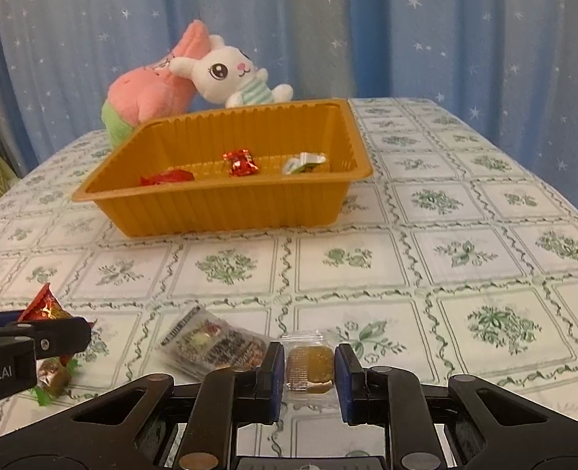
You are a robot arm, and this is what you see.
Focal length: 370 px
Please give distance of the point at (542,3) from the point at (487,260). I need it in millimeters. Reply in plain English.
A string stretched from the point at (542,3) to the point at (487,260) would measure 705mm.
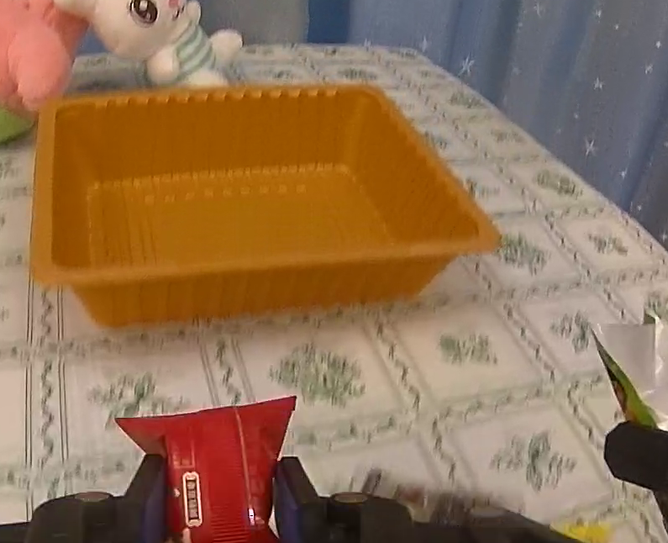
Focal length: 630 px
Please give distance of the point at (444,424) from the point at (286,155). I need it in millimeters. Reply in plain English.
A string stretched from the point at (444,424) to the point at (286,155) would measure 265mm.
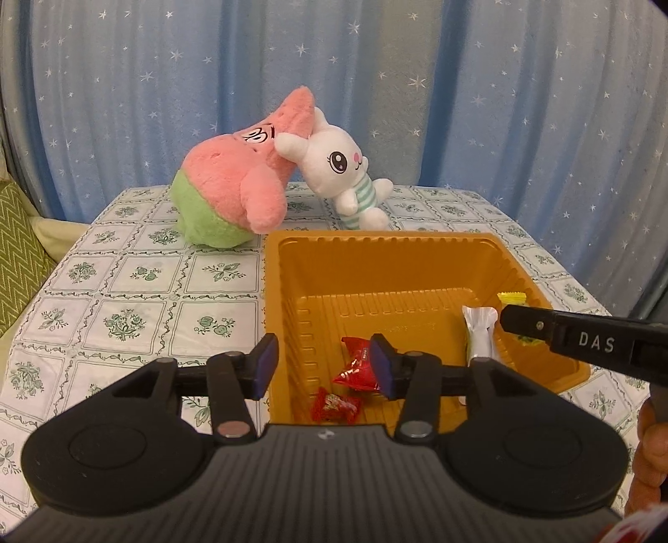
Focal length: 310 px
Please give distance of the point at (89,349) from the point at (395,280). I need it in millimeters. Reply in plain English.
A string stretched from the point at (89,349) to the point at (395,280) would measure 334mm.
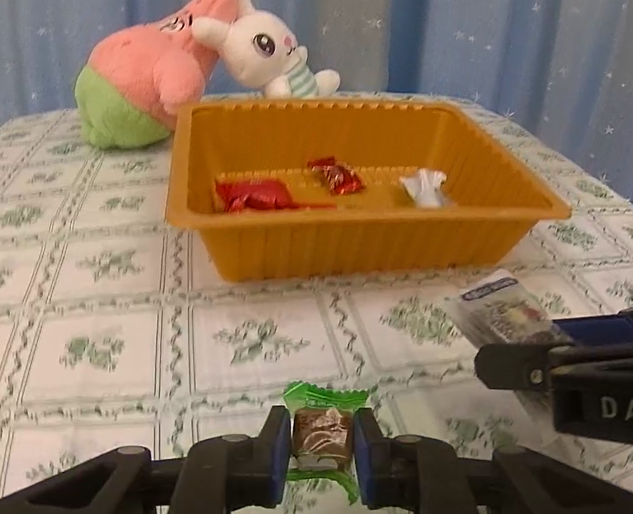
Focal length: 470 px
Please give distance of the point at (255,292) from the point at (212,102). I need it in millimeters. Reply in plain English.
A string stretched from the point at (255,292) to the point at (212,102) would measure 206mm.
